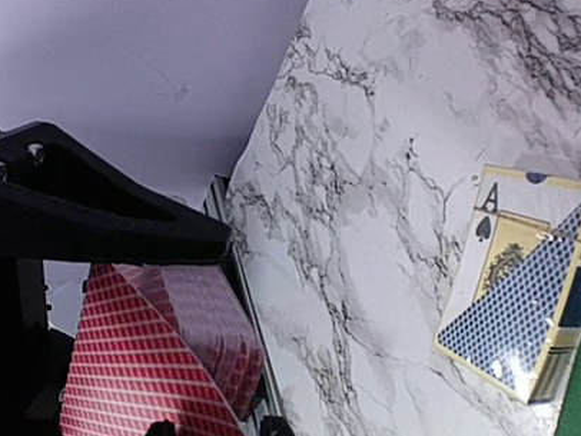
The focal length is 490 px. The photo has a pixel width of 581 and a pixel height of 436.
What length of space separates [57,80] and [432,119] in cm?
41.2

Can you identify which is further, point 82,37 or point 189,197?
point 189,197

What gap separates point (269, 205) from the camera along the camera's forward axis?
0.478m

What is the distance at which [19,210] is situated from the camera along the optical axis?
10.1 cm

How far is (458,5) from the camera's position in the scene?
0.909 ft

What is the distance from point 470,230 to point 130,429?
0.177 metres

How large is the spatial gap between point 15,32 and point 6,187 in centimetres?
44.9

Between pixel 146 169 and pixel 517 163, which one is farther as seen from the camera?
pixel 146 169

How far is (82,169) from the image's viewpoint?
0.455ft

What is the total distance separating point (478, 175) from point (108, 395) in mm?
213

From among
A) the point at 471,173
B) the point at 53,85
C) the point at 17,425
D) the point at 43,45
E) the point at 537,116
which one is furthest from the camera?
the point at 53,85

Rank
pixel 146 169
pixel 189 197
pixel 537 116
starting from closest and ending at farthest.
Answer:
pixel 537 116 < pixel 146 169 < pixel 189 197

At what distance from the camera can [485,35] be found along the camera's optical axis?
256 mm

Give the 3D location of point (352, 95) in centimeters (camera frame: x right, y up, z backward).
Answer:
(5.0, 9.5, -37.7)

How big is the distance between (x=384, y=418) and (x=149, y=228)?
0.219m

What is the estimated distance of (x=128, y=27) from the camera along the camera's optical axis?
482mm

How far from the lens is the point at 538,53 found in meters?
0.221

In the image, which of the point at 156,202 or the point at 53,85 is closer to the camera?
the point at 156,202

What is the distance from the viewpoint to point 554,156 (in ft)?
0.685

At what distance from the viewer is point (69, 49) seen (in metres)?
0.475

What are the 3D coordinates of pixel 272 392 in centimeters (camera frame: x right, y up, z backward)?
(-1.2, -14.7, -40.0)

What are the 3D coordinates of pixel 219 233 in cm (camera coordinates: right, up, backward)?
(-1.8, -0.4, -12.5)

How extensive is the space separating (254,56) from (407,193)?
0.319 m
